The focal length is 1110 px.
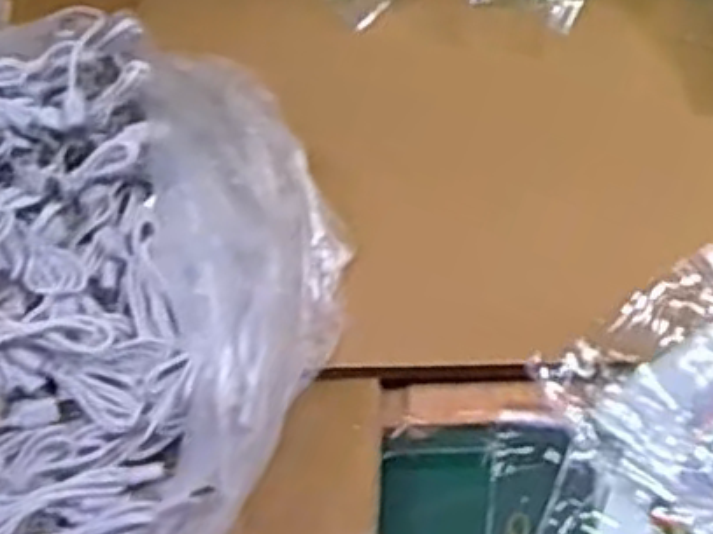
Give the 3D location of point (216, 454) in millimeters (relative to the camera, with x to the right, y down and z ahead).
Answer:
(-58, 78, 473)

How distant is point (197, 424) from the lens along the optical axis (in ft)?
1.582

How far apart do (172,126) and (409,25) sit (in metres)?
0.147

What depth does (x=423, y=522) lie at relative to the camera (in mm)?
492

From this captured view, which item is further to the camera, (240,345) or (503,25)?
(503,25)

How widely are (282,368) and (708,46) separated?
0.281 metres

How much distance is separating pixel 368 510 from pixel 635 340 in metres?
0.140

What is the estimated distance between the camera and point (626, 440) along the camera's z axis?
473 millimetres

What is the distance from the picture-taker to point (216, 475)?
47.1 cm

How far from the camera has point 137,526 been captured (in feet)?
1.593

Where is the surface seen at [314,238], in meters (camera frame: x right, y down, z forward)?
(-0.019, -0.013, 0.521)

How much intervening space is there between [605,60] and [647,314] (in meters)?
0.151

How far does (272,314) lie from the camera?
50.4 cm

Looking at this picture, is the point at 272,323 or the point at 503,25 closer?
the point at 272,323

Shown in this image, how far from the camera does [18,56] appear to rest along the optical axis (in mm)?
573

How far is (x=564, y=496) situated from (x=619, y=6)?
26.6cm

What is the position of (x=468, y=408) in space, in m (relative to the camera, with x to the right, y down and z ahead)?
(0.052, 0.065, 0.508)

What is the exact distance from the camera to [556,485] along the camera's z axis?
482 mm

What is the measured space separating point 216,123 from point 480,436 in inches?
7.64

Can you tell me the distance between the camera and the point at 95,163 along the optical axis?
21.16 inches
